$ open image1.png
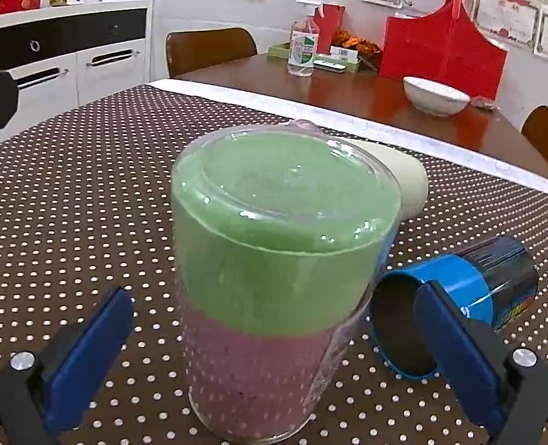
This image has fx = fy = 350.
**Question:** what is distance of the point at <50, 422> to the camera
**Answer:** Approx. 5.8 cm.

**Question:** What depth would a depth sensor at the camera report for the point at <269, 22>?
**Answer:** Approx. 125.4 cm.

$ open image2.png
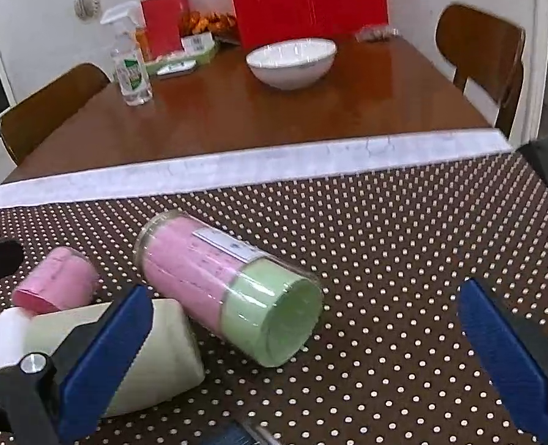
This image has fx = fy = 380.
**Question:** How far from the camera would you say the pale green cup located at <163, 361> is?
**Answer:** Approx. 21.8 cm.

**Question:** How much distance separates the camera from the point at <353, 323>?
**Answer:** Approx. 26.4 cm.

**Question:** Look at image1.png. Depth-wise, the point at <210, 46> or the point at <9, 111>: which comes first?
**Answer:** The point at <9, 111>.

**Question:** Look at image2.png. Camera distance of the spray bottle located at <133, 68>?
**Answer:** Approx. 70.3 cm.

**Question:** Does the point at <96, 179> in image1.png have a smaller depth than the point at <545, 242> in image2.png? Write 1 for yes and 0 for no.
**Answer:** 0

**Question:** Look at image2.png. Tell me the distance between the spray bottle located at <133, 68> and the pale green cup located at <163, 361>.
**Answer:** Approx. 67.0 cm.

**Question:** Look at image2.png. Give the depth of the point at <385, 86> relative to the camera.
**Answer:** Approx. 58.9 cm.

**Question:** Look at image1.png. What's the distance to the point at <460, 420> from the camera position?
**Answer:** Approx. 16.3 cm.

